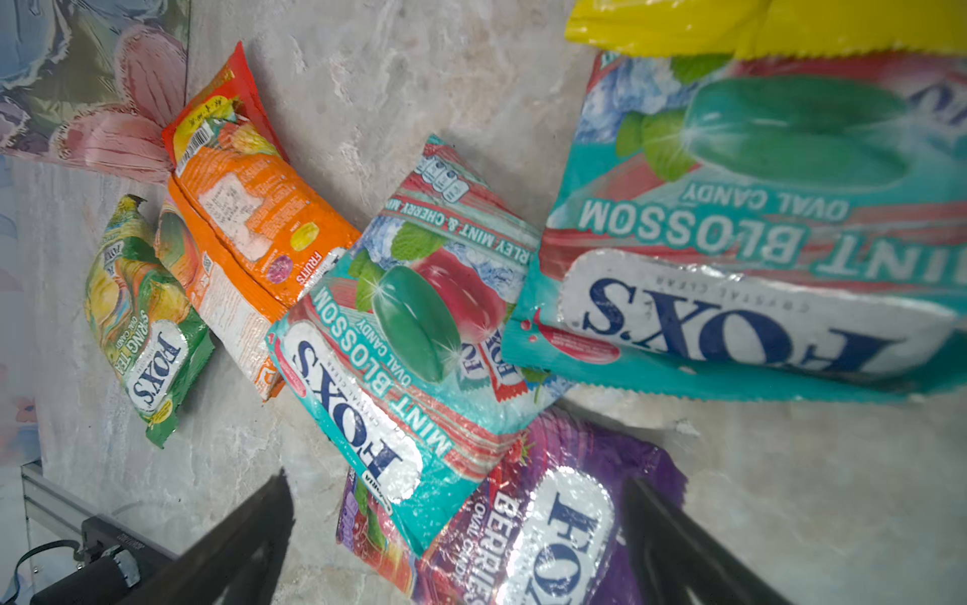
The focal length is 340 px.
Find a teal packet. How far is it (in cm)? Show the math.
Pixel: (753, 240)
Edge pixels: (735, 398), (736, 61)
Apparent span = sqrt((736 - 735)^2 + (398 - 61)^2) = 337 px
True span ≈ 9.2 cm
Distance = focal length * true span / apparent span = 340 * 9.2 / 337 = 9.3 cm
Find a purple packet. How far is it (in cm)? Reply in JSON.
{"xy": [532, 543], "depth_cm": 14.9}
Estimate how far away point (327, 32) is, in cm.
21.0
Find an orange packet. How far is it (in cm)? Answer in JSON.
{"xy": [273, 223], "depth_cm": 19.5}
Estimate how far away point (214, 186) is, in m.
0.20
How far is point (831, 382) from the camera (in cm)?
8.9
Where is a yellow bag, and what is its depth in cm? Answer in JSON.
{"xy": [642, 28], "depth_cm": 10.2}
